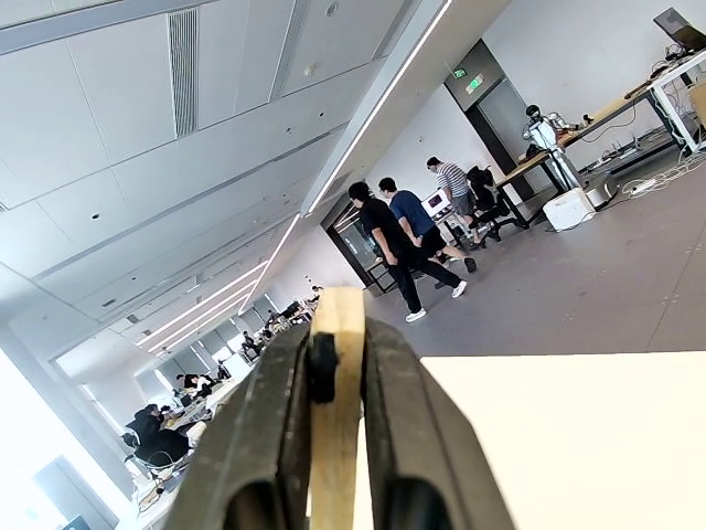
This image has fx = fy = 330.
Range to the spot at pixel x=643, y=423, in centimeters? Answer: Roughly 35.1 cm.
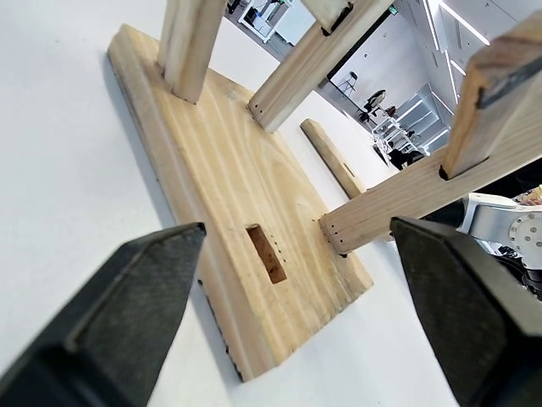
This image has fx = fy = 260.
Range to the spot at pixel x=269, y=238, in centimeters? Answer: Roughly 16.7 cm.
